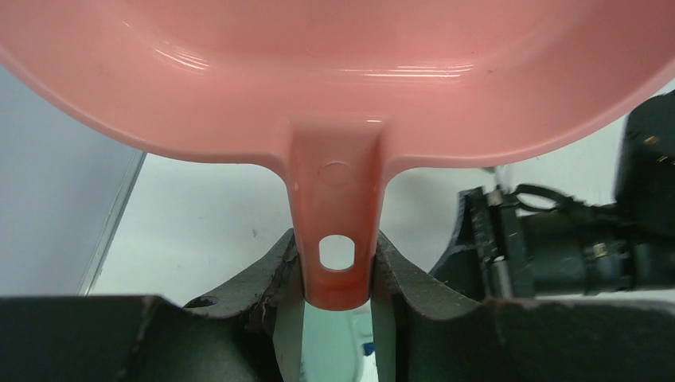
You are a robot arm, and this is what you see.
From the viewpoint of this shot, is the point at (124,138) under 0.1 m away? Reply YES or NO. YES
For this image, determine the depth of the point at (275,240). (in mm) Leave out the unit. 399
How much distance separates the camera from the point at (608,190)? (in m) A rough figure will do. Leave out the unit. 0.43
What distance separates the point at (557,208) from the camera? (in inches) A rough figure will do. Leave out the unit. 9
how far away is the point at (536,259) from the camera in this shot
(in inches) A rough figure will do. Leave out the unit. 9
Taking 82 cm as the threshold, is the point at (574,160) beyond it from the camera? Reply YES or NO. NO
